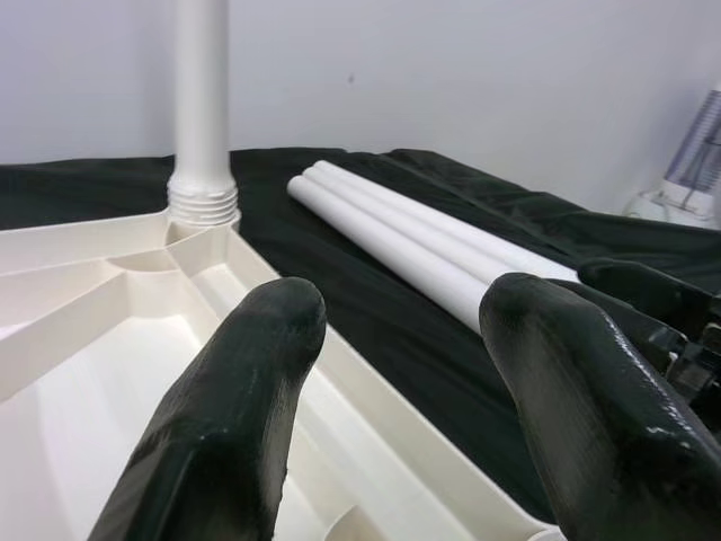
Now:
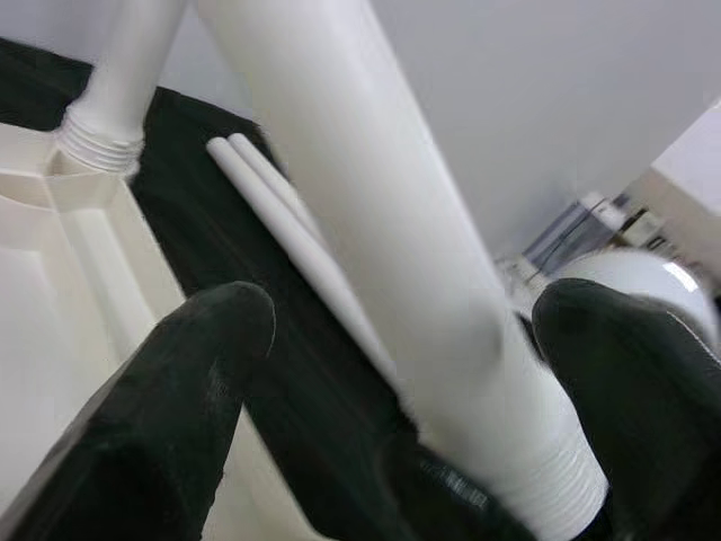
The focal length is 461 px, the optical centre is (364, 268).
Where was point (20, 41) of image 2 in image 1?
[125, 156]
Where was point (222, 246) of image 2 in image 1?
[333, 260]
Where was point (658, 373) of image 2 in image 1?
on the gripper
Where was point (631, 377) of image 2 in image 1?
on the gripper
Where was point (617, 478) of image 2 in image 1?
on the gripper
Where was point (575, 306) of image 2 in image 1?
on the gripper
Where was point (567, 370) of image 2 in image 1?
on the gripper
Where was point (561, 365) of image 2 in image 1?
on the gripper
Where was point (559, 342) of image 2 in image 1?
on the gripper
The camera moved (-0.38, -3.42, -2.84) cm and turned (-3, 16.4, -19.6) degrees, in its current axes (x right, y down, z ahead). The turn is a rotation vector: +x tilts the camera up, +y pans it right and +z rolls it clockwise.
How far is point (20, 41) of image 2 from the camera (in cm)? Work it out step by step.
Same point in image 1: (125, 156)
Lens distortion: small
Corrected for the turn = (125, 156) rotated by (3, -16.4, 19.6) degrees = (-8, -14)
Disparity in y = -14 − 41 = -55 px
Pixels from centre = -14 − 268 = -282 px
Depth = (focal length × move down − pixels from centre × move ahead) ÷ disparity = (461 × (-3.42) − (-282) × (-2.84)) ÷ (-55) = (-1576.62 − 800.88) ÷ (-55) = -2377.5 ÷ (-55) = 43.2 cm
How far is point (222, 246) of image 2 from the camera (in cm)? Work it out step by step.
Same point in image 1: (333, 260)
Lens distortion: small
Corrected for the turn = (333, 260) rotated by (3, -16.4, 19.6) degrees = (206, 201)
Disparity in y = 201 − 246 = -45 px
Pixels from centre = 201 − 268 = -67 px
Depth = (focal length × move down − pixels from centre × move ahead) ÷ disparity = (461 × (-3.42) − (-67) × (-2.84)) ÷ (-45) = (-1576.62 − 190.28) ÷ (-45) = -1766.9 ÷ (-45) = 39.3 cm
